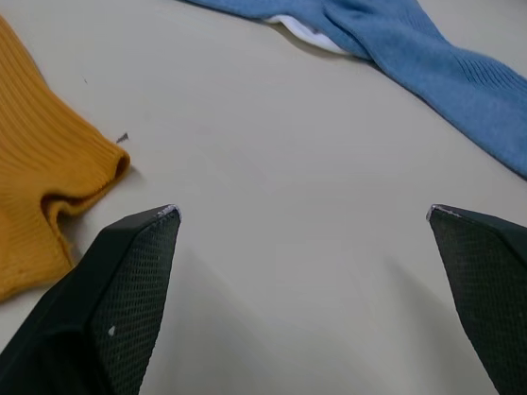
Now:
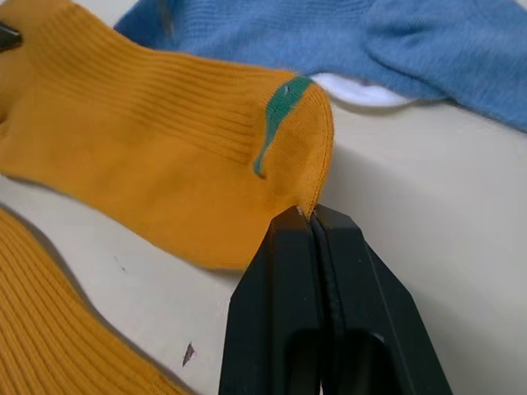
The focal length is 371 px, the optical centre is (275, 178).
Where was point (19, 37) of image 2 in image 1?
out of view
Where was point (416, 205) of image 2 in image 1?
[324, 105]
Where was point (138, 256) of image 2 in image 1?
[101, 74]
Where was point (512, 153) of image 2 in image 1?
[399, 100]
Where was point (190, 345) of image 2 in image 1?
[126, 134]
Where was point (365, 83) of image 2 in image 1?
[315, 31]
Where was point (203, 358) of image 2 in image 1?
[133, 142]
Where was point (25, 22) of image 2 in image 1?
out of view
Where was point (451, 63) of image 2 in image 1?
[377, 34]
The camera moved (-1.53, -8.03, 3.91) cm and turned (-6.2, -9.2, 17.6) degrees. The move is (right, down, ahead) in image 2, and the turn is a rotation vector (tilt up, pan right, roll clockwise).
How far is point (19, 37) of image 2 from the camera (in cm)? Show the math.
Same point in image 1: out of view, so can't triangulate
Depth ~ 17.5 cm
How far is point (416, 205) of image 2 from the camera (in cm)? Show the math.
Same point in image 1: (324, 105)
Lens distortion: small
With the camera's turn undone = (324, 105) rotated by (6.2, 9.2, -17.6) degrees = (355, 38)
Shift in y = 38 - 205 = -167 px
Pixels from centre = 38 - 178 = -140 px
Depth = (focal length * move down - pixels from centre * move ahead) / shift = (371 * (-8.03) - (-140) * 3.91) / (-167) = (-2979.13 - (-547.4)) / (-167) = -2431.73 / (-167) = 14.6 cm
